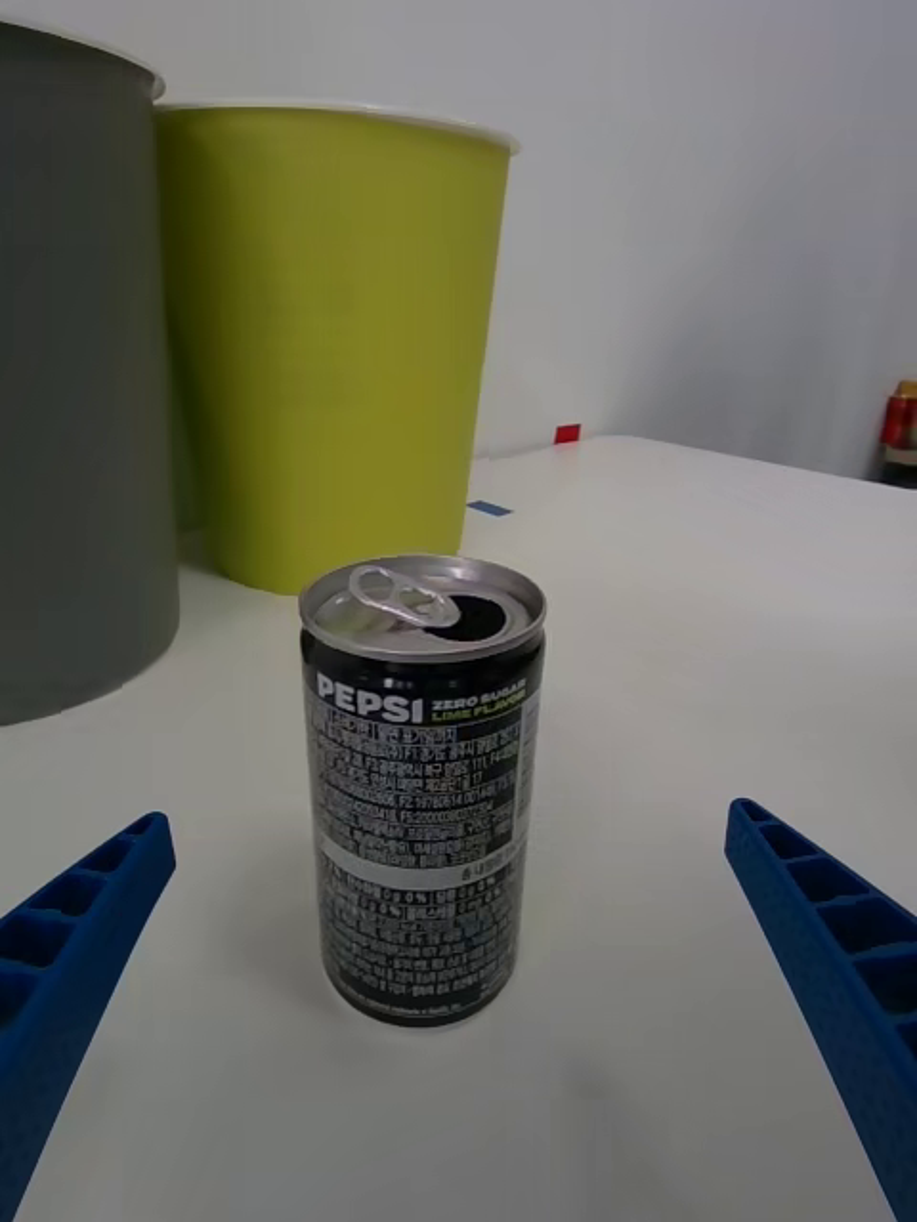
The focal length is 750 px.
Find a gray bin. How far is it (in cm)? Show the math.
Position in the image: (86, 537)
Edge pixels: (88, 46), (88, 697)
Span in the image = 697 - 46 = 651 px
Physical span ~ 22.9 cm
Depth = focal length * physical span / span in the image = 750 * 22.9 / 651 = 26.4 cm
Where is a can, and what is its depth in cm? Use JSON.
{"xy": [421, 711], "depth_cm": 14.1}
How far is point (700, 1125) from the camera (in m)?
0.161
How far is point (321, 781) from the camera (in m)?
0.160
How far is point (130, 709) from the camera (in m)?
0.309
